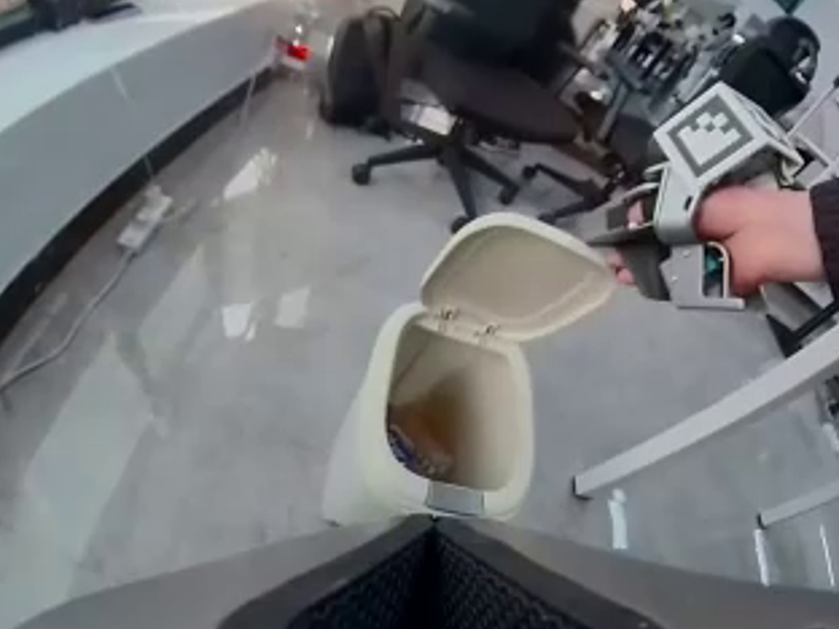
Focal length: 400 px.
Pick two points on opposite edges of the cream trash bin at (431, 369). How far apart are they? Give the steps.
Actual span ~ 22.0 cm
Opposite edges: (374, 345), (532, 413)
Apparent span = sqrt((532 - 374)**2 + (413 - 345)**2) = 172 px
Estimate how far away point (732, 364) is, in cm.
162.8
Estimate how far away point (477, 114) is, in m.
1.003
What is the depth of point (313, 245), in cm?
105.4
